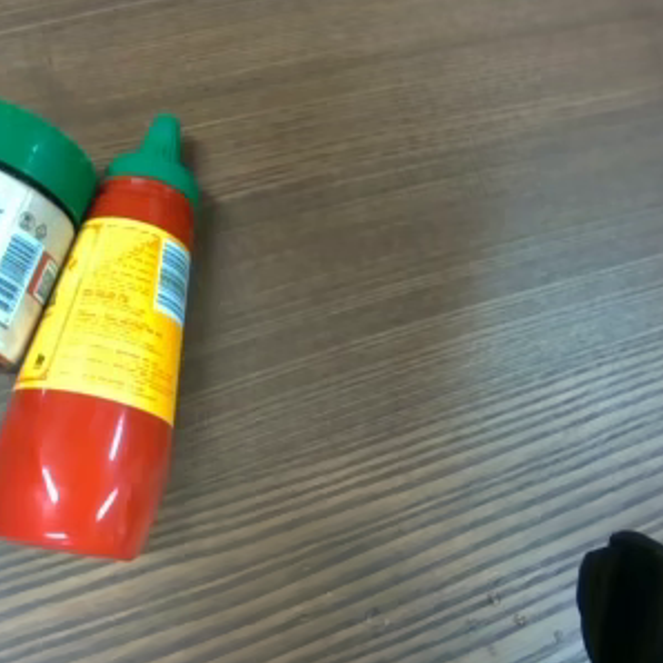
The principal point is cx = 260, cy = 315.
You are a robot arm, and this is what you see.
Estimate the offset from the camera to the red sauce bottle in mm, expressed along x right, y up, z backward.
-58, -47, -236
Report x, y, z in mm for the label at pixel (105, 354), relative to the camera, with axes x right, y up, z backward.
-52, -13, -246
